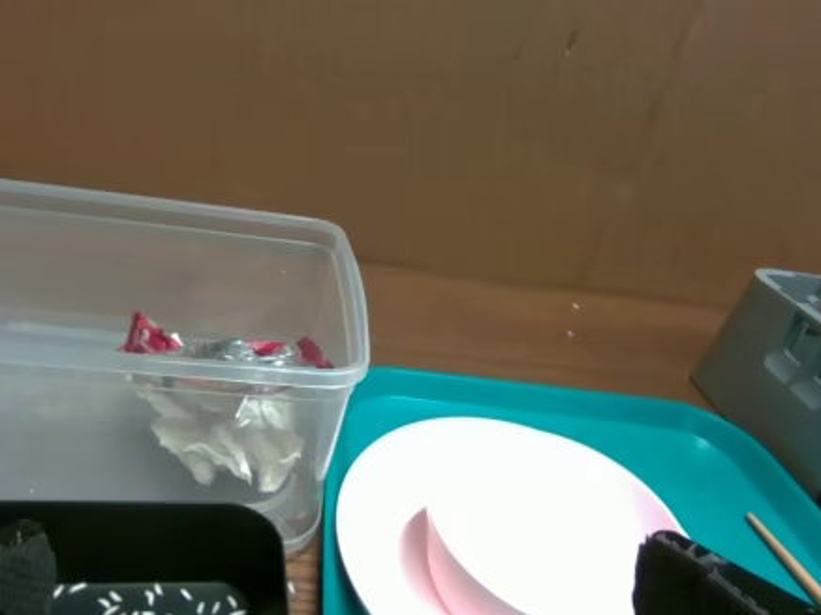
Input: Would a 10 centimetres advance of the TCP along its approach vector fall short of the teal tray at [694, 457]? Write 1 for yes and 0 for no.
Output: 1
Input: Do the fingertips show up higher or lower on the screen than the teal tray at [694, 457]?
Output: lower
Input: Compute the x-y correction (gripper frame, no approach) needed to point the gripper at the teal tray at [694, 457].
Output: right 23.9 centimetres, then down 18.5 centimetres
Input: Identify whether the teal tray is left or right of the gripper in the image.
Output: right
